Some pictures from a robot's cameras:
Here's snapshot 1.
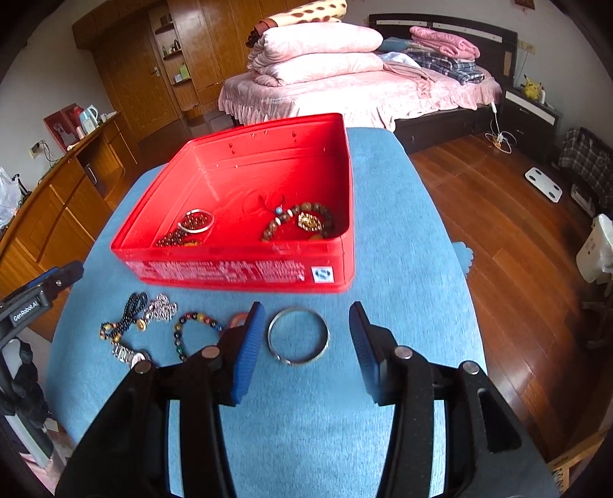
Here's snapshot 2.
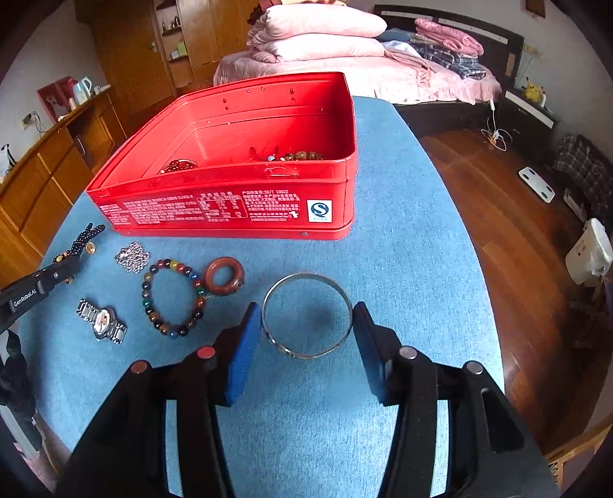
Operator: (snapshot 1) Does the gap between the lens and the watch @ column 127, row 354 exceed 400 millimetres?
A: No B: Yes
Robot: A
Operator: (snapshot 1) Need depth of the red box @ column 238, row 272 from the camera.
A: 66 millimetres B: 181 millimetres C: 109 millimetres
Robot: B
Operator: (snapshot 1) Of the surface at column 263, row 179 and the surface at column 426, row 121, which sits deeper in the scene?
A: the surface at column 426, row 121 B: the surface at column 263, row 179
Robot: A
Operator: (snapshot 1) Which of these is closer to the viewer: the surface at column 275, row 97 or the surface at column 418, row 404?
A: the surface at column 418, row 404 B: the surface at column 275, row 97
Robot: A
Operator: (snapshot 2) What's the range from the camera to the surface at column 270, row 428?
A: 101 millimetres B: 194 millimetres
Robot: A
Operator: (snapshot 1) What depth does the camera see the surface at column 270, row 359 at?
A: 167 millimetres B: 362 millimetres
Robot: A
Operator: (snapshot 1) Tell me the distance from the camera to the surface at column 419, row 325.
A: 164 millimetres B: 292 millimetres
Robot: A
